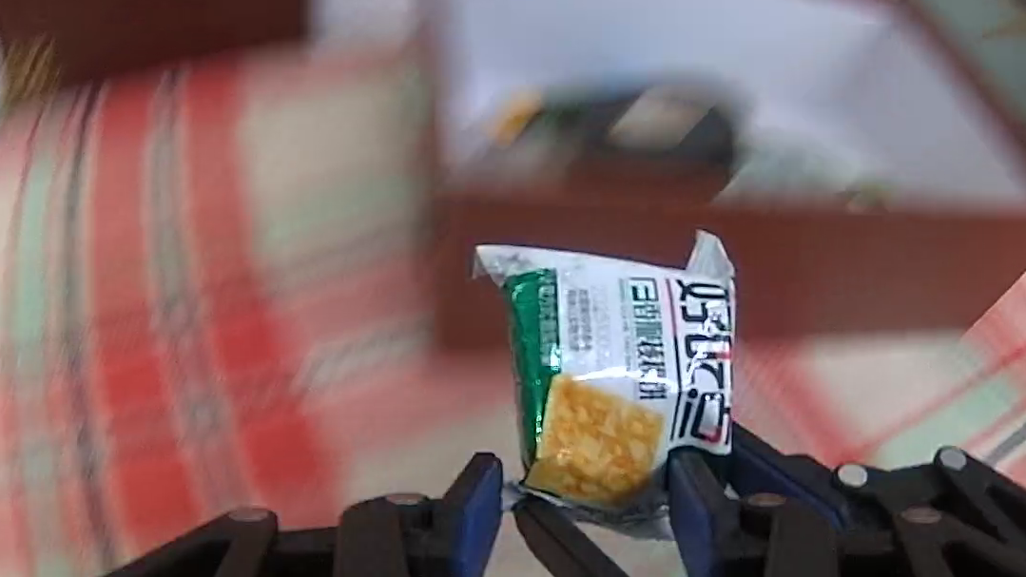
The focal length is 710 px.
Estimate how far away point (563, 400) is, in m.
0.148
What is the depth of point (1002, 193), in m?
0.318
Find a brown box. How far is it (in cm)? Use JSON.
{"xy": [531, 4], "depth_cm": 33.9}
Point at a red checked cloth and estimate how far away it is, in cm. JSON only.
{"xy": [145, 313], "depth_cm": 25.4}
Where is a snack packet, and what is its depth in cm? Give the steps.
Pixel: (620, 347)
Edges: (603, 257), (619, 510)
Apparent size = √((619 − 603)² + (510 − 257)²) = 254 px
True size ≈ 5.6 cm
Depth = focal length × true size ÷ apparent size = 710 × 5.6 ÷ 254 = 15.7 cm
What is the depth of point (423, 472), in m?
0.242
